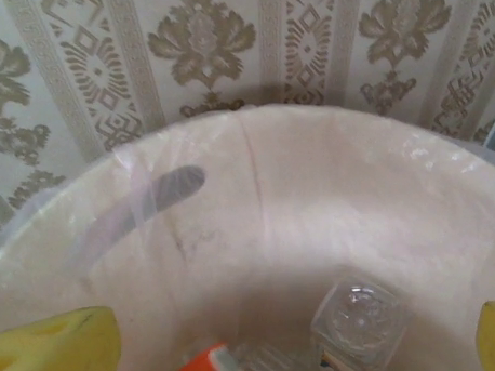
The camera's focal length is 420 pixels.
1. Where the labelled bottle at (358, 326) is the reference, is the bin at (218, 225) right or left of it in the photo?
left
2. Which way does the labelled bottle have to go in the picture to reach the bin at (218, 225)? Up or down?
up
